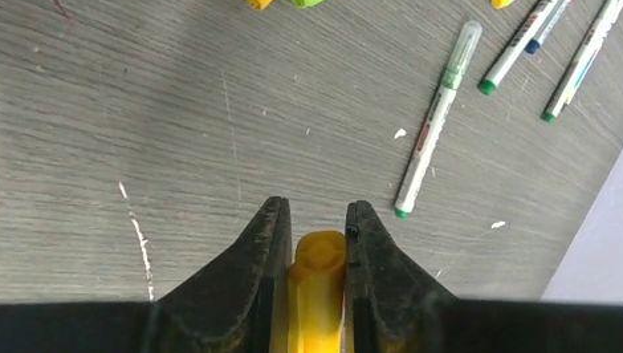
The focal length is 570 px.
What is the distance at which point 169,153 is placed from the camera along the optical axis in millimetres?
242

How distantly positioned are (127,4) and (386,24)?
0.146 meters

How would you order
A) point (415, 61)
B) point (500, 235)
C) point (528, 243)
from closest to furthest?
point (415, 61) → point (500, 235) → point (528, 243)

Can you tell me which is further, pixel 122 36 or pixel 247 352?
pixel 122 36

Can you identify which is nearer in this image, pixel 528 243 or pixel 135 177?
pixel 135 177

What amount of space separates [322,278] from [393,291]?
0.141 feet

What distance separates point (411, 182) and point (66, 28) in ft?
0.802

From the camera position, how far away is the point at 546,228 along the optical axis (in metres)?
0.658

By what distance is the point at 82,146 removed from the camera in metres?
0.213

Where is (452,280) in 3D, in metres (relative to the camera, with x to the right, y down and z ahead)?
(0.129, 0.094, 0.526)

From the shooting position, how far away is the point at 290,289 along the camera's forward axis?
5.09 inches

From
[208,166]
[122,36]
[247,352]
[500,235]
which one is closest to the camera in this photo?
[247,352]

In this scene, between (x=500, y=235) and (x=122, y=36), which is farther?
(x=500, y=235)

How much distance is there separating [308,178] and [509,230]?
1.082 ft

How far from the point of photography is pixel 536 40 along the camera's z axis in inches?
16.13

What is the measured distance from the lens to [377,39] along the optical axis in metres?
0.300

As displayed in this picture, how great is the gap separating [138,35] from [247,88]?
0.060m

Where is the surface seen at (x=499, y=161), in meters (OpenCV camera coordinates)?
(0.159, -0.013, 0.479)

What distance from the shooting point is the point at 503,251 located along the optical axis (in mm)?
585

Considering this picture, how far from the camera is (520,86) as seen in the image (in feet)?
1.452

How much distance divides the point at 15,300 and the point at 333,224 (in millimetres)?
180

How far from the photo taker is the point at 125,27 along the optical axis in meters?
0.202

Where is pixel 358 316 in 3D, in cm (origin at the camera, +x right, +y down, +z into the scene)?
(0.6, 1.9, 7.8)
